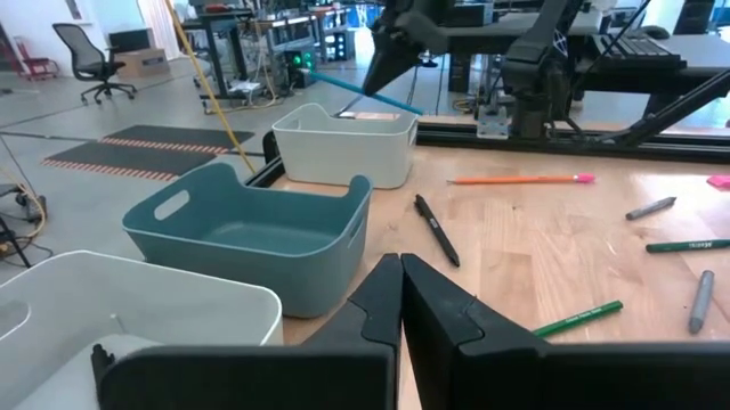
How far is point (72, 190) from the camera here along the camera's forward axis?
8.264ft

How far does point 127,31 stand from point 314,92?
3.11 m

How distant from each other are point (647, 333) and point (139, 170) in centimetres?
319.2

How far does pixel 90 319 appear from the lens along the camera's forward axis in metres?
0.28

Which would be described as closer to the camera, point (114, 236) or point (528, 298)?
point (528, 298)

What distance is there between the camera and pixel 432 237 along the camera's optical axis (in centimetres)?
40.5

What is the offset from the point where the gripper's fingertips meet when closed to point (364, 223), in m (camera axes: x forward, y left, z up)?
(0.236, 0.013, 0.005)

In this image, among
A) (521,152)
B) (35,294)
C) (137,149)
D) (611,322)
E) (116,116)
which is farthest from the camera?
(116,116)

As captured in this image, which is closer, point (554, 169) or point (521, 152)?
point (554, 169)

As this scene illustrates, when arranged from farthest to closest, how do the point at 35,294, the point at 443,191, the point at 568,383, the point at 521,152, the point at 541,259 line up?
the point at 521,152 > the point at 443,191 > the point at 541,259 > the point at 35,294 > the point at 568,383

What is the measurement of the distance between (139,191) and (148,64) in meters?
4.00

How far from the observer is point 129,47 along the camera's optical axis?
5.30m

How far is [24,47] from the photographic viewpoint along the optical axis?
5.12m

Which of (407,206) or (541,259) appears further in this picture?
(407,206)

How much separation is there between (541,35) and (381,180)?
0.32 meters

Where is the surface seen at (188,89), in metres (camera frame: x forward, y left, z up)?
(5.053, 2.467, 1.644)

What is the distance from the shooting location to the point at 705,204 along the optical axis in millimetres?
432

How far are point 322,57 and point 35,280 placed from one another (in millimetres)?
5604

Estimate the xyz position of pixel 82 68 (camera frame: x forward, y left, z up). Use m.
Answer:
(4.532, 3.540, 1.737)

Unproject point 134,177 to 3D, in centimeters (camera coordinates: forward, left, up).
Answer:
(266.1, 169.9, 22.9)

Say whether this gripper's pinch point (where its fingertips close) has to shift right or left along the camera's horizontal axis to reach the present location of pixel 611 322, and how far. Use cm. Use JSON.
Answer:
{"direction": "right", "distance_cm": 18.3}

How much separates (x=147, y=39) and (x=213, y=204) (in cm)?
650.3

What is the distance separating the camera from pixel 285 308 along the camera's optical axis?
11.62 inches

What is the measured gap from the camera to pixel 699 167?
51.3cm

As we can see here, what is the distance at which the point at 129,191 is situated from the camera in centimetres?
246.3

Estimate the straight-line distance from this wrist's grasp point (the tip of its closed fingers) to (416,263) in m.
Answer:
0.01

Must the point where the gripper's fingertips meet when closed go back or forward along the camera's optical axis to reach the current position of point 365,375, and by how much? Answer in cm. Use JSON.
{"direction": "back", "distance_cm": 7.4}
